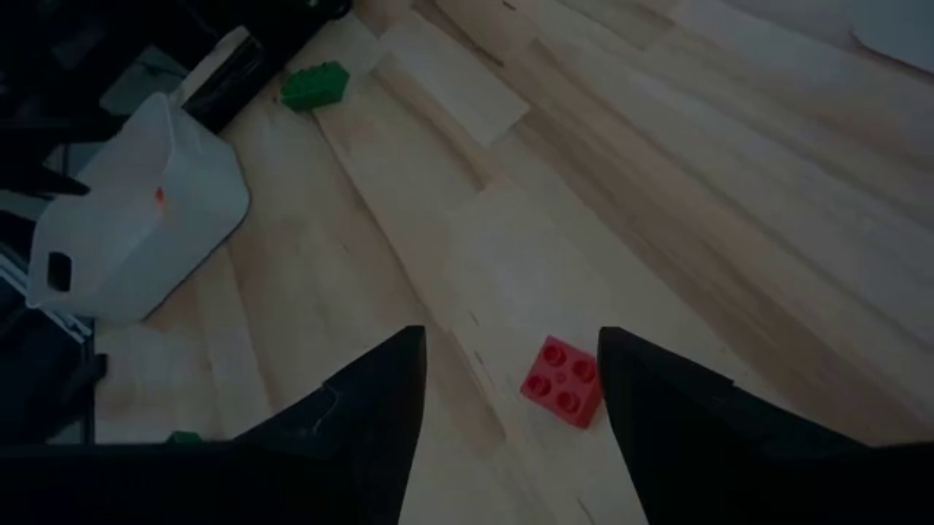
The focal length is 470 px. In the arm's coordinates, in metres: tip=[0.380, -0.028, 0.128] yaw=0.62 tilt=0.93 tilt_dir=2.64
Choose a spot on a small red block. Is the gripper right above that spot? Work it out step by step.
Small red block: at (562, 381)
Going straight down, the gripper lands at: (645, 418)
Gap right in the picture ≈ -0.031 m
Gap up in the picture ≈ 0.016 m
Picture right, in the arm's axes = (cos(yaw), sin(yaw)) = (cos(0.62), sin(0.62)) = (0.814, 0.581)
Picture up, in the arm's axes = (-sin(yaw), cos(yaw)) = (-0.581, 0.814)
Move = gap right × picture right + gap up × picture up = -0.031 × (0.814, 0.581) + 0.016 × (-0.581, 0.814) = (-0.035, -0.005) m
Target = tip + move = (0.380, -0.028) + (-0.035, -0.005) = (0.345, -0.033) m
Distance to move = √((-0.035)² + (-0.005)²) = 0.035 m
Lined up (within 0.02 m)? 0.035 ≥ 0.02, so no
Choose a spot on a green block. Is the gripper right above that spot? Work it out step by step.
Green block: at (313, 88)
Going straight down, the gripper lands at: (645, 418)
Gap right in the picture ≈ -0.246 m
Gap up in the picture ≈ 0.305 m
Picture right, in the arm's axes = (cos(yaw), sin(yaw)) = (cos(0.62), sin(0.62)) = (0.814, 0.581)
Picture up, in the arm's axes = (-sin(yaw), cos(yaw)) = (-0.581, 0.814)
Move = gap right × picture right + gap up × picture up = -0.246 × (0.814, 0.581) + 0.305 × (-0.581, 0.814) = (-0.377, 0.105) m
Target = tip + move = (0.380, -0.028) + (-0.377, 0.105) = (0.003, 0.077) m
Distance to move = √((-0.377)² + 0.105²) = 0.391 m
Lined up (within 0.02 m)? 0.391 ≥ 0.02, so no
